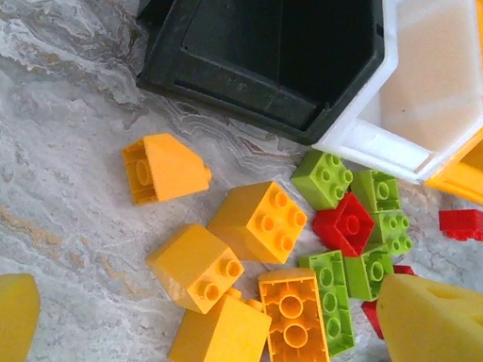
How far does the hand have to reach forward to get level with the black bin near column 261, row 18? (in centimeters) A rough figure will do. 22 cm in the pointing direction.
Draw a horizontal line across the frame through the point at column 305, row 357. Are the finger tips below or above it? In the frame, the finger tips are above the point at column 305, row 357.
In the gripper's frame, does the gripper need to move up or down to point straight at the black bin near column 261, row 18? For pointing at the black bin near column 261, row 18, the required vertical shift in the gripper's frame is up.
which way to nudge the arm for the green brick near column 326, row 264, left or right Looks like right.
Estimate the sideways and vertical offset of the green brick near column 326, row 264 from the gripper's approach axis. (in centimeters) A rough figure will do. The gripper should go 8 cm to the right and 10 cm down.
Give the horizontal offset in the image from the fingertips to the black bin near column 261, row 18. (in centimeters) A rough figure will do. Just about 4 cm to the right.
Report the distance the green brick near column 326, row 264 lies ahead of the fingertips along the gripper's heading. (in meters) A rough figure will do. 0.13 m ahead.
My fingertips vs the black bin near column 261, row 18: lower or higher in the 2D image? The fingertips are lower in the 2D image.
